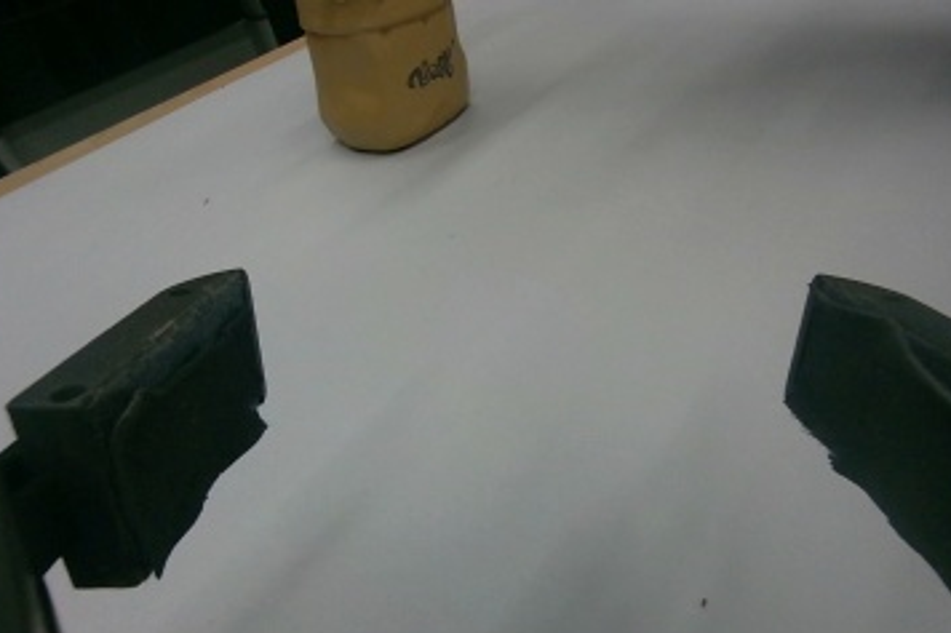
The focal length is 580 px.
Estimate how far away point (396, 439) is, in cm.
17.1
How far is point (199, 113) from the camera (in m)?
0.40
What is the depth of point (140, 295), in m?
0.25
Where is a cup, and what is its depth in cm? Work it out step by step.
Pixel: (383, 68)
Edges: (316, 76), (466, 76)
Apparent span = 466 - 316 = 150 px
Real span ~ 7.7 cm
Depth = focal length * real span / apparent span = 580 * 7.7 / 150 = 29.8 cm
